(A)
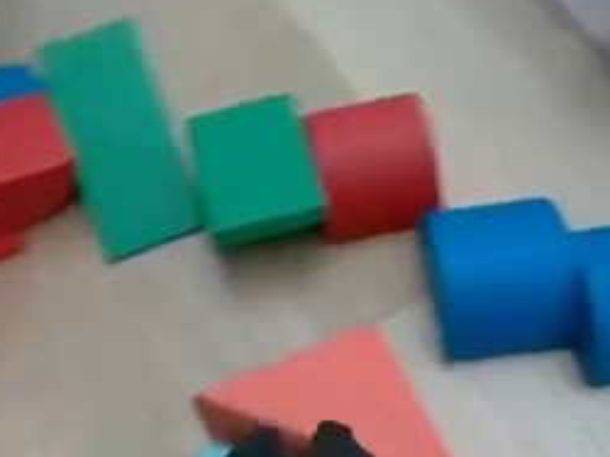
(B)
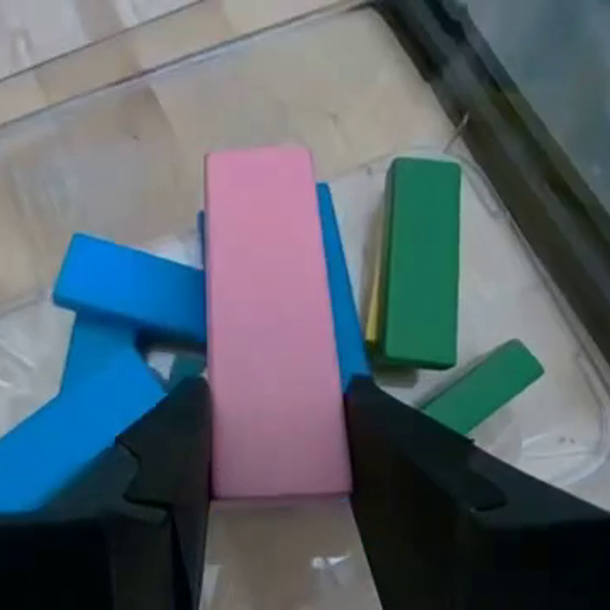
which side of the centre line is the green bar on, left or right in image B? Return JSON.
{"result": "right"}

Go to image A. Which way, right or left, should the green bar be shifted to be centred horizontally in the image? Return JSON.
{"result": "right"}

